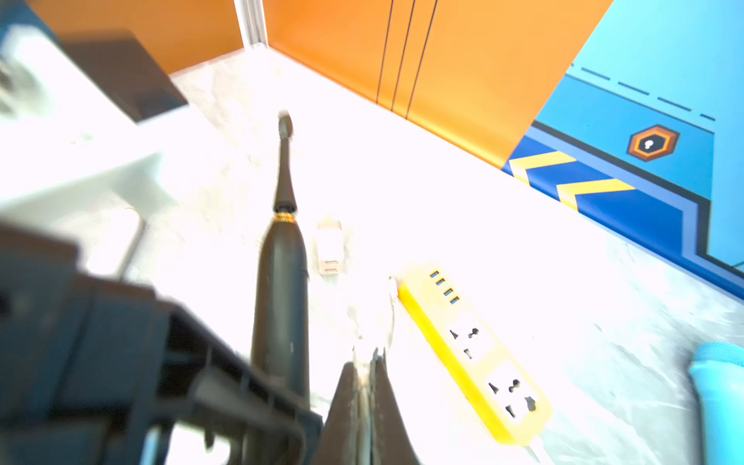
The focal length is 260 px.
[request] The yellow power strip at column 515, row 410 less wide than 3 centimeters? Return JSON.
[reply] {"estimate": false}
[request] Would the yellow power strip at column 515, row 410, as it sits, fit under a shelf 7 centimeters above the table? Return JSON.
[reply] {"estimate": true}
